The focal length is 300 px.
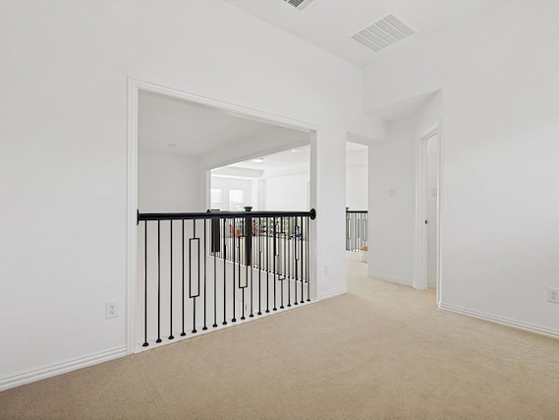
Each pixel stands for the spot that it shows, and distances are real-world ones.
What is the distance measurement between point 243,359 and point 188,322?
3438 millimetres

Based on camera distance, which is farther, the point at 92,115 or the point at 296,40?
the point at 296,40

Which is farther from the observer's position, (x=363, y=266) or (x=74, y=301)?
(x=363, y=266)

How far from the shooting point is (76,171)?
1970 millimetres

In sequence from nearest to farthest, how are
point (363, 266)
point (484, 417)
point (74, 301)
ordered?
point (484, 417) → point (74, 301) → point (363, 266)

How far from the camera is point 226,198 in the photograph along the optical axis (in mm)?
12396

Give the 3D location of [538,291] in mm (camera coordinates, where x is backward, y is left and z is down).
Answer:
(-2486, -2208, 694)

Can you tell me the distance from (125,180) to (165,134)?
406 centimetres

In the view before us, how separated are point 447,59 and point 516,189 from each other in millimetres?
1521

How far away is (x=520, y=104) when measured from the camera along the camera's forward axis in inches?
102

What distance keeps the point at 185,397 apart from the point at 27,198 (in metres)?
1.49

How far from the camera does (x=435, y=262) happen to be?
4116 millimetres

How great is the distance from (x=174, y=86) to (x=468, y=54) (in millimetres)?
2831

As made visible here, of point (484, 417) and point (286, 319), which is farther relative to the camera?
point (286, 319)

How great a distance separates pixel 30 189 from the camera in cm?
183

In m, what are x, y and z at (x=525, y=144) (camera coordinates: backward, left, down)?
(-2.57, -2.16, -0.58)

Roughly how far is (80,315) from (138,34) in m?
2.01

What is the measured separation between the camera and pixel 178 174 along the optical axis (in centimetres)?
786

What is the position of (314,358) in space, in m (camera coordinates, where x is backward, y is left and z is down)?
(-2.06, -0.25, 1.03)

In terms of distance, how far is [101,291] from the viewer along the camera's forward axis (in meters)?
2.06

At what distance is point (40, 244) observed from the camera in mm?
1861

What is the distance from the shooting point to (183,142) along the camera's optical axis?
21.1 feet

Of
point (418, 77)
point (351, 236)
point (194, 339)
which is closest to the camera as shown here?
point (194, 339)
